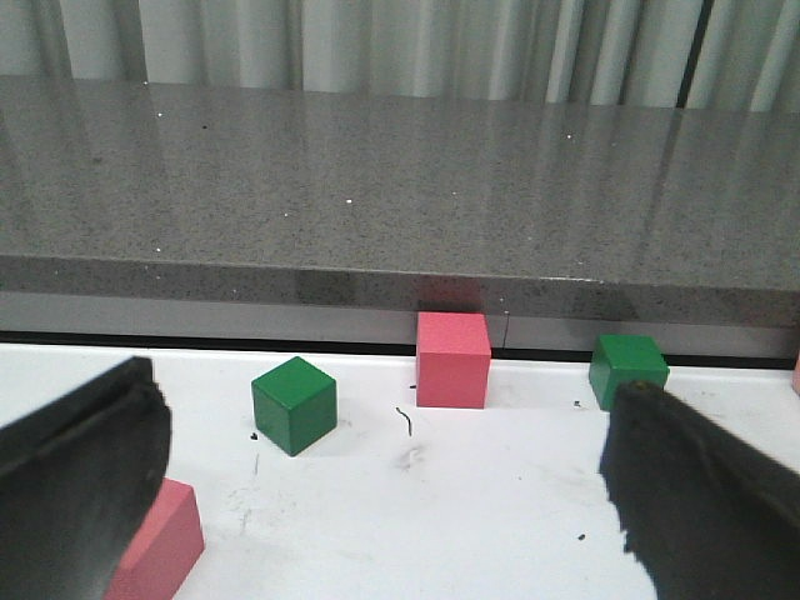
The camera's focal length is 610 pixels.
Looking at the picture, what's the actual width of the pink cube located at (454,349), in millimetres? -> Around 60 millimetres.
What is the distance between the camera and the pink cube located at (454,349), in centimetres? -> Around 50.8 centimetres.
